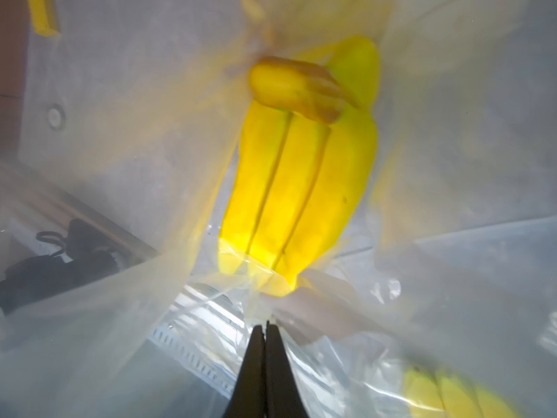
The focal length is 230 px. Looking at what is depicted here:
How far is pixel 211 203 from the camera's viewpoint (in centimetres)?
31.2

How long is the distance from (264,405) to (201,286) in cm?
30.7

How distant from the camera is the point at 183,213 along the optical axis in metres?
0.33

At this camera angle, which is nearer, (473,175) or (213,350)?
(473,175)

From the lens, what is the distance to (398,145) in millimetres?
247

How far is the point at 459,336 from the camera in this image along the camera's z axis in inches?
10.68

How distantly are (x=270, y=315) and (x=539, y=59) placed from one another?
1.197ft

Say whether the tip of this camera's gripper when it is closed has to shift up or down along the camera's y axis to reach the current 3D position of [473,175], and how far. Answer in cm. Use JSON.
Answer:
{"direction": "up", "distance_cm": 8.0}

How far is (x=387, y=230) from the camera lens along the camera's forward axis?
0.27m

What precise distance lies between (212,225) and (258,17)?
0.24 meters

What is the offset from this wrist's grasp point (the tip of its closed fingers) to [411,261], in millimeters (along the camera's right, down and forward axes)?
(150, 5, 171)

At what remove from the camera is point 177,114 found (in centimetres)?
29.8

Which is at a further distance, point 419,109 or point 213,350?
point 213,350

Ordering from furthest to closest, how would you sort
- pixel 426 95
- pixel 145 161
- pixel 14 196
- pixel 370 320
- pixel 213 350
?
1. pixel 14 196
2. pixel 213 350
3. pixel 145 161
4. pixel 370 320
5. pixel 426 95

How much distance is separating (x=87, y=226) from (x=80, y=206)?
0.03 m

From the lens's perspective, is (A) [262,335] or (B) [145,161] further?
(B) [145,161]

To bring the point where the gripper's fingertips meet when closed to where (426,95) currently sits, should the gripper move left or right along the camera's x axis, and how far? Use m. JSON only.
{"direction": "right", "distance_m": 0.147}

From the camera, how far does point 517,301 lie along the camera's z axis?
0.825 feet

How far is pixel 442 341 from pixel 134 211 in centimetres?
43.3

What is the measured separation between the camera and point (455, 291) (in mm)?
263

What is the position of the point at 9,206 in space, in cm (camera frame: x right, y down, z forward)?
(-51.2, -0.4, 41.8)

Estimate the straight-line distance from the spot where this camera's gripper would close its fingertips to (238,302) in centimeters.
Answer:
25.6

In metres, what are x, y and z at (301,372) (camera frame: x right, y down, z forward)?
(0.029, 0.203, 0.317)

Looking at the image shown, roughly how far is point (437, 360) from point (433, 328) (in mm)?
38

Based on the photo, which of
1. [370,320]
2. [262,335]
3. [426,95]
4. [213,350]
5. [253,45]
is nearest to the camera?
[262,335]

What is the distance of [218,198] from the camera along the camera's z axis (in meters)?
0.31

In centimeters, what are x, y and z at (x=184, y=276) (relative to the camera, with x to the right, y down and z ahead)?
(-14.3, 9.5, 34.8)
